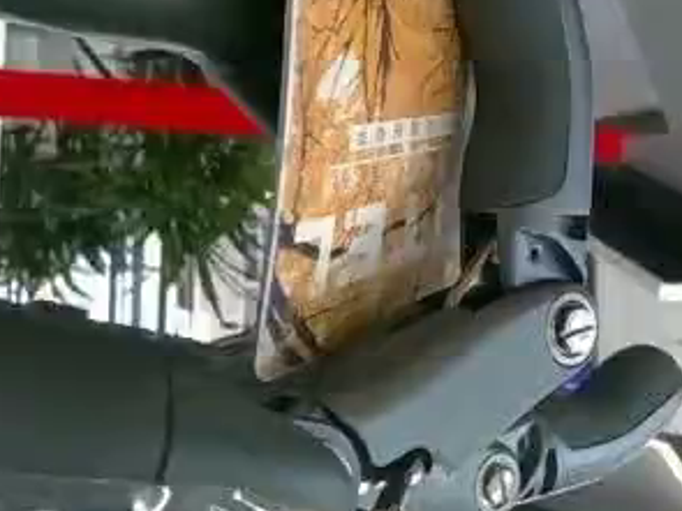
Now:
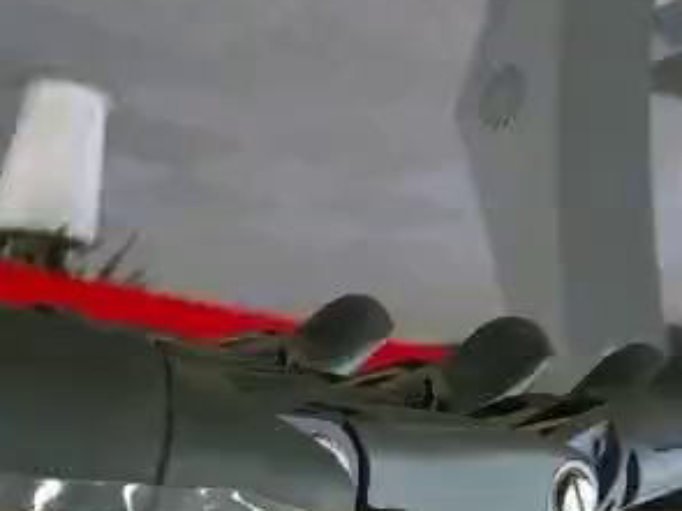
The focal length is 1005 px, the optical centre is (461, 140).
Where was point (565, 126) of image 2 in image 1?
out of view
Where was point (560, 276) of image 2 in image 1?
out of view
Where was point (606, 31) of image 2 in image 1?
out of view
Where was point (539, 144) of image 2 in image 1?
out of view
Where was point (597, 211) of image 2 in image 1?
out of view
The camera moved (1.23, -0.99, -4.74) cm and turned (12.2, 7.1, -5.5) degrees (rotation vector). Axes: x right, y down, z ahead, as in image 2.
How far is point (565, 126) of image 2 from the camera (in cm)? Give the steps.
Same point in image 1: out of view, so can't triangulate
Depth ~ 134.0 cm
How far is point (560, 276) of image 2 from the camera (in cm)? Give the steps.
Same point in image 1: out of view, so can't triangulate
Depth ~ 124.0 cm
